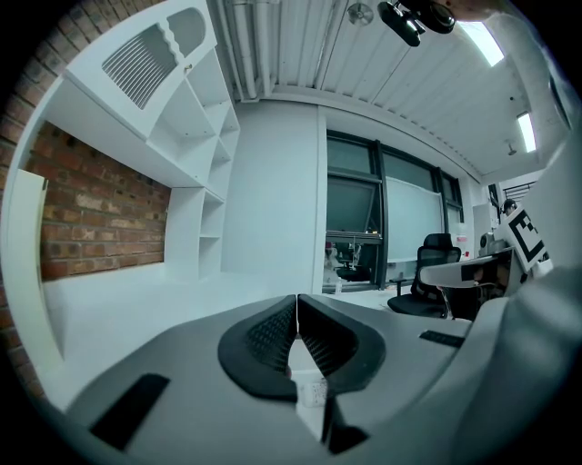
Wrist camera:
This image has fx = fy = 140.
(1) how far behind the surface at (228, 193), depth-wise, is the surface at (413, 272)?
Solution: Approximately 0.58 metres.
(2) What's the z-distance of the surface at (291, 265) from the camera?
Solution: Approximately 1.20 metres.
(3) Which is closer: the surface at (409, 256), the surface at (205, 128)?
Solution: The surface at (205, 128).
